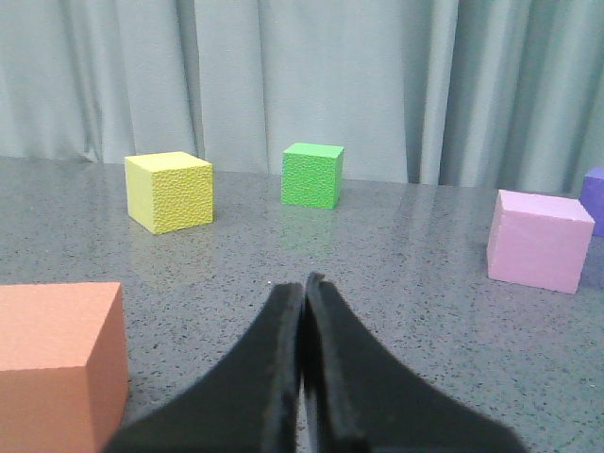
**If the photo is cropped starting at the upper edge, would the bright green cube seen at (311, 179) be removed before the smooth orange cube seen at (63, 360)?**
Yes.

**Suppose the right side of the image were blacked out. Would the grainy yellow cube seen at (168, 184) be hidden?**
No.

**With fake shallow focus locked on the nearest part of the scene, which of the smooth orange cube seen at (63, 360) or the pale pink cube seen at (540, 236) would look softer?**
The pale pink cube.

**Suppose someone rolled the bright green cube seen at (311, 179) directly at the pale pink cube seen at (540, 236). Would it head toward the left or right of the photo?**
Right.

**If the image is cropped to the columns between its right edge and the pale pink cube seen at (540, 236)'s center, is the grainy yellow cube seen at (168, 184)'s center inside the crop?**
No.

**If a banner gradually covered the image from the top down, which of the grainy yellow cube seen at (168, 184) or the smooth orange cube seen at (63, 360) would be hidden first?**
The grainy yellow cube.

